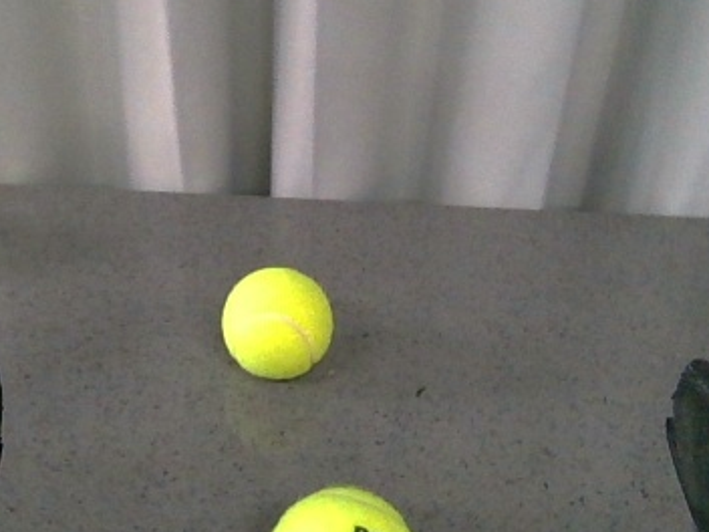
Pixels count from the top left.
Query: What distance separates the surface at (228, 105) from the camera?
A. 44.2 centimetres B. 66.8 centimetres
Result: B
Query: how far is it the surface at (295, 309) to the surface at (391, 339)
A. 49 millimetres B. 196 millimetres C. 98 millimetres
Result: C
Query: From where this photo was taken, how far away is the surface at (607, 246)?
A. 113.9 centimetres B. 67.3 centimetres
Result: B
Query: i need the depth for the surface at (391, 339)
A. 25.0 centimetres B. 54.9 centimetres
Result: B
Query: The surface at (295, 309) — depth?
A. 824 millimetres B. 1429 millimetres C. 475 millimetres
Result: C
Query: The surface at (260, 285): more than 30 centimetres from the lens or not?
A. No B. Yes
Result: B
